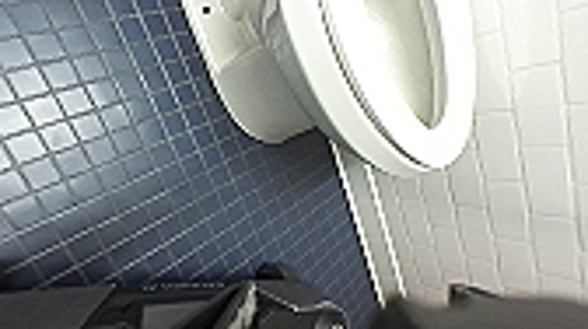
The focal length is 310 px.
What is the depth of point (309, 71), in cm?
43.0
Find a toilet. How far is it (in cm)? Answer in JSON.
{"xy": [355, 68], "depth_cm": 40.6}
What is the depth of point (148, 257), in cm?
67.7
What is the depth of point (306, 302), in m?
0.613
